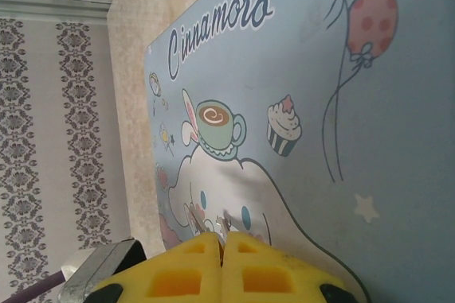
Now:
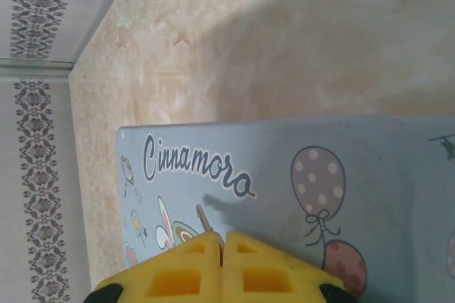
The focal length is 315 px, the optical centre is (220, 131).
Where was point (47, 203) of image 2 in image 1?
[88, 141]
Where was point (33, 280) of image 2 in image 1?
[76, 212]
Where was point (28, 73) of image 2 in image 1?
[68, 13]
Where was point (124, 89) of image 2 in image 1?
[160, 0]
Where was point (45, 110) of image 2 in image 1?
[85, 51]
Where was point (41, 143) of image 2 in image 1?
[82, 84]
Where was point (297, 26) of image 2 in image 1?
out of view
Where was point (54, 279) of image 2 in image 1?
[96, 213]
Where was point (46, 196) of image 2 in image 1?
[87, 135]
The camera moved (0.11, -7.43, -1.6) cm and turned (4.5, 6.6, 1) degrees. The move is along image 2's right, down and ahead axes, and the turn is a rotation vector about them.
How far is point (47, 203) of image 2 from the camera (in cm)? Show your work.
Same point in image 1: (88, 141)
Lens distortion: small
With the camera's turn undone = (88, 141) rotated by (-4.5, -6.6, -1) degrees = (42, 170)
Parallax in y = 170 - 203 = -33 px
Pixels from centre = 170 - 131 = 39 px
Depth = (focal length × move down - pixels from centre × move ahead) / parallax = (315 × (-7.43) - 39 × (-1.6)) / (-33) = (-2340.45 - (-62.4)) / (-33) = -2278.05 / (-33) = 69.0 cm
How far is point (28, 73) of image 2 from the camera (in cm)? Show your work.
Same point in image 1: (68, 13)
Lens distortion: small
With the camera's turn undone = (68, 13) rotated by (-4.5, -6.6, -1) degrees = (23, 37)
Parallax in y = 37 - 73 = -36 px
Pixels from centre = 37 - 131 = -94 px
Depth = (focal length × move down - pixels from centre × move ahead) / parallax = (315 × (-7.43) - (-94) × (-1.6)) / (-36) = (-2340.45 - 150.4) / (-36) = -2490.85 / (-36) = 69.2 cm
